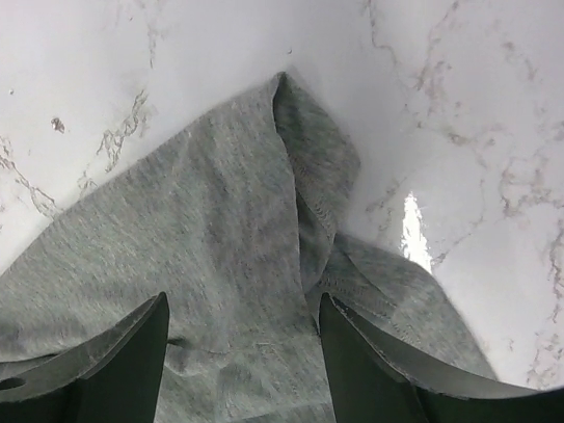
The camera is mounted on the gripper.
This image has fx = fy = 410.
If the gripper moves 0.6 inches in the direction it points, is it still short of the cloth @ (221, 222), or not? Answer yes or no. Yes
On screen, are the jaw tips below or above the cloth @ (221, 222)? Below
